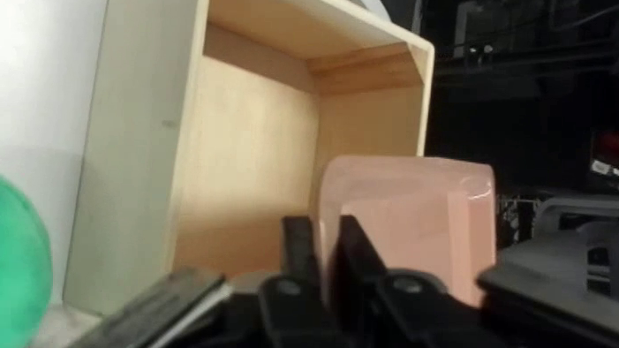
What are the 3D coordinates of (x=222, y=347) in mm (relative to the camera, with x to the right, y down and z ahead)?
(-16, 31, 114)

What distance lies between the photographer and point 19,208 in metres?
0.171

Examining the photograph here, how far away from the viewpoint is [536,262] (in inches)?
52.26

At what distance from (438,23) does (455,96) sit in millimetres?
223

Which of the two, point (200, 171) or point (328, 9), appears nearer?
point (328, 9)

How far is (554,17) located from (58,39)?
1827 millimetres

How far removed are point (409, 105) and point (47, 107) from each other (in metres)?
0.159

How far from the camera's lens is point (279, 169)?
1.052ft

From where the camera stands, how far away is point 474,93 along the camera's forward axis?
181.7 cm

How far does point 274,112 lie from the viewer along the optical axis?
1.042ft

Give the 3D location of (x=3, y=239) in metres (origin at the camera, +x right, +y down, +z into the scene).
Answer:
(-0.081, 0.018, 0.163)

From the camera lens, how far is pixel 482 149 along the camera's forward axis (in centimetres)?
176.8

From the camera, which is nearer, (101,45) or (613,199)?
(101,45)

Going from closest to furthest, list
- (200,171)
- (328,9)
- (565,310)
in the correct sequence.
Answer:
(565,310) → (328,9) → (200,171)

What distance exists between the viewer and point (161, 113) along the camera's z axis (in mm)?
210

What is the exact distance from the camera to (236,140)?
0.985 feet

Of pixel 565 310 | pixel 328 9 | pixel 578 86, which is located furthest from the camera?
pixel 578 86

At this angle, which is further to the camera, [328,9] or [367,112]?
[367,112]

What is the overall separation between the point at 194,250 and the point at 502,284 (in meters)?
0.176

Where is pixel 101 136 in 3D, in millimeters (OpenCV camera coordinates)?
(-77, -14, 234)

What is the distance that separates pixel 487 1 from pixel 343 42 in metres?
1.711

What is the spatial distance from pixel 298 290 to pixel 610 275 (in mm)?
1566

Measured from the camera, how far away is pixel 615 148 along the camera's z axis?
5.440 ft
